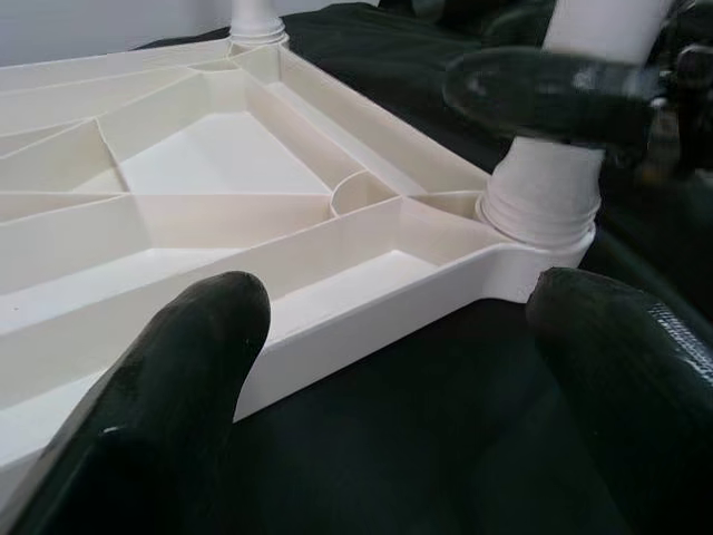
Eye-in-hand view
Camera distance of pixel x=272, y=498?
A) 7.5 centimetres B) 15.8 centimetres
B)
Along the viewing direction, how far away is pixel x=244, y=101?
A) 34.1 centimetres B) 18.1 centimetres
A)
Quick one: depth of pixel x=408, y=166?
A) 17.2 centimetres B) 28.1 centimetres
B)
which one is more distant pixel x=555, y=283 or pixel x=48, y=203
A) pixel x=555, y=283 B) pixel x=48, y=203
B)
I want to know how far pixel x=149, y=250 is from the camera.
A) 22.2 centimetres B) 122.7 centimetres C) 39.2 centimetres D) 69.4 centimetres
A)
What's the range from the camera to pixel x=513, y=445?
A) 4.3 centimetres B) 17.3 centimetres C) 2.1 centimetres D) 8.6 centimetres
B)
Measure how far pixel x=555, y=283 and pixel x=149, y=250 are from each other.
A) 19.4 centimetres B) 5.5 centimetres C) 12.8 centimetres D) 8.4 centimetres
A)
